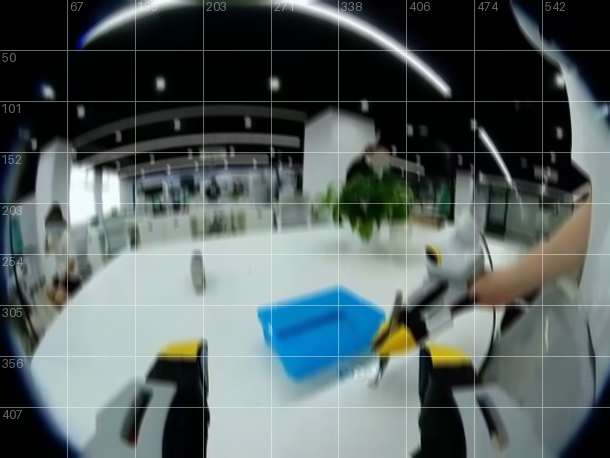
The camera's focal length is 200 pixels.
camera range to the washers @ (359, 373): 233 millimeters
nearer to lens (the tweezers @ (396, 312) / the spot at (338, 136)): the tweezers @ (396, 312)
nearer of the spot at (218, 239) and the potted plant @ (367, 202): the potted plant @ (367, 202)
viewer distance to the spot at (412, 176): 4350 millimeters
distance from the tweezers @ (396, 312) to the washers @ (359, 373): 103 millimeters
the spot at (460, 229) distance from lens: 184 millimeters
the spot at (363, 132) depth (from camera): 3058 millimeters
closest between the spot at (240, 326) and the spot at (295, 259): the spot at (240, 326)
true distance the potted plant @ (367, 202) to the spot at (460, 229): 485 millimeters
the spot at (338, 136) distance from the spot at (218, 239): 2790 millimeters
